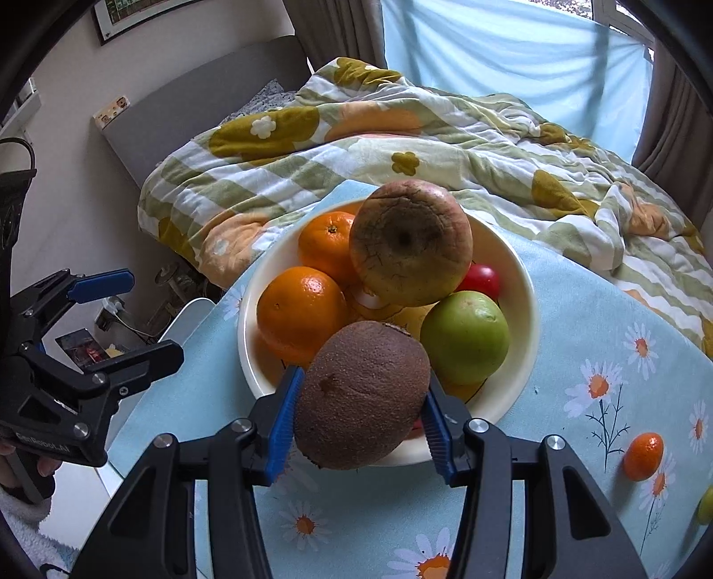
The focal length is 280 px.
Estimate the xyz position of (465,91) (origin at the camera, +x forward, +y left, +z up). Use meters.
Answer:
(0.960, -0.528, 1.045)

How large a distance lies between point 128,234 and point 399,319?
115.6cm

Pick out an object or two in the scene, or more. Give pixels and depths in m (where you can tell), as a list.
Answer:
- green fruit [706, 506]
- green apple [465, 336]: 0.132 m
- small tangerine [643, 456]
- small red fruit [481, 280]: 0.169 m
- big brownish wrinkled apple [410, 242]: 0.134 m
- cream bowl [526, 285]: 0.156 m

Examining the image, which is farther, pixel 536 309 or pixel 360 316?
pixel 360 316

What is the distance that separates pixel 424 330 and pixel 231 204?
0.652 m

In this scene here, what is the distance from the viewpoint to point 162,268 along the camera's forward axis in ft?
3.167

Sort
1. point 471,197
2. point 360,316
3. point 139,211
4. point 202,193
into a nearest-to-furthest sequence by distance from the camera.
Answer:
point 360,316 < point 471,197 < point 202,193 < point 139,211

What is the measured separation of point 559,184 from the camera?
0.445 m

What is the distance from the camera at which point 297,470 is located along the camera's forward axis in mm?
153

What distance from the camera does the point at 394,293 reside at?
5.65 inches

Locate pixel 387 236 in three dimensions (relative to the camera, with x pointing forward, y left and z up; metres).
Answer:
(0.138, -0.016, 0.035)

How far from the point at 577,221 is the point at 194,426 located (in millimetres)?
590

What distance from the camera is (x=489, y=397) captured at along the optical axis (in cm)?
13.6

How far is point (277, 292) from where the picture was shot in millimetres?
154

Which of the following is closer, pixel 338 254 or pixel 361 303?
pixel 338 254

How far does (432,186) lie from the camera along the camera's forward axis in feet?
0.434

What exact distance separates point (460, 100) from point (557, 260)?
71.5cm

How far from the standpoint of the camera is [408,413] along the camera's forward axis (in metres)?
0.092
